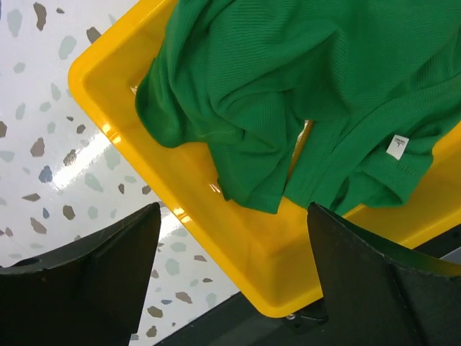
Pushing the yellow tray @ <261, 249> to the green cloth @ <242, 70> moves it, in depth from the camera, closer
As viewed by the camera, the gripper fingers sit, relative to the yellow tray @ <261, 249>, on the left.
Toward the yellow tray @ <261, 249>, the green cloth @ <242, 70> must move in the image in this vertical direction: down.
